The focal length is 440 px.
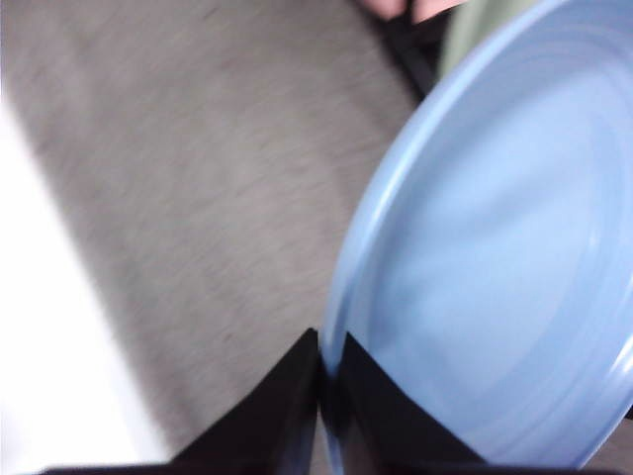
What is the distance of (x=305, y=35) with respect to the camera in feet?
1.137

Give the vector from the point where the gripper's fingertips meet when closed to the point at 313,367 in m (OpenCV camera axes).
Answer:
(-0.004, 0.000, -0.023)

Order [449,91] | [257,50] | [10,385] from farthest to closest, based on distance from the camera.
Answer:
[257,50] > [10,385] > [449,91]

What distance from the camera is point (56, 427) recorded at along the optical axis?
0.836 ft

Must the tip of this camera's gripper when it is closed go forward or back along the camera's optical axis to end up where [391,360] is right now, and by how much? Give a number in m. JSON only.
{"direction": "forward", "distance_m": 0.039}

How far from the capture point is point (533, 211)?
17.8cm

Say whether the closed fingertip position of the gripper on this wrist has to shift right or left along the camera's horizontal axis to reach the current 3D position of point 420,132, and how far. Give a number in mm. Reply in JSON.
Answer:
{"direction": "right", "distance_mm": 21}

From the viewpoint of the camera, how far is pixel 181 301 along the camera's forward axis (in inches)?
11.18

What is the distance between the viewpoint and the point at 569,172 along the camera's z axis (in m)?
0.178

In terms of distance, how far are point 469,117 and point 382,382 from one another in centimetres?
9.2

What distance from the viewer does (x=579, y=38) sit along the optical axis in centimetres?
14.6

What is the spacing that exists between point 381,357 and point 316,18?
291 mm

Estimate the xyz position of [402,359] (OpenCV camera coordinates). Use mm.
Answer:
(29, 46, 167)

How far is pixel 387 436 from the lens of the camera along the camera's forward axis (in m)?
0.072

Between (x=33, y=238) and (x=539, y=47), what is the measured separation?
0.939 ft

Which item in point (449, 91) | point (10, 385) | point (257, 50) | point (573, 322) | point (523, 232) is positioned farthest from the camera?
point (257, 50)

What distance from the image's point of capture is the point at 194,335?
0.282m

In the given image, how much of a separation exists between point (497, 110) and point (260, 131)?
0.202 metres

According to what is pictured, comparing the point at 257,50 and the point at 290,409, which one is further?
the point at 257,50

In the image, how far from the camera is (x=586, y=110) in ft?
0.552

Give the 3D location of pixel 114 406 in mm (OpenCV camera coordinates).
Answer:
(-124, 100, 264)

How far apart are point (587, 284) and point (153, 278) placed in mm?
241

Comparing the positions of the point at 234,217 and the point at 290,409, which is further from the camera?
the point at 234,217

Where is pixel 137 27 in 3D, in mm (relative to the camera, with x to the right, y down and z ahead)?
(-133, -149, 319)

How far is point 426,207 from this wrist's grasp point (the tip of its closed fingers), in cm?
5.9
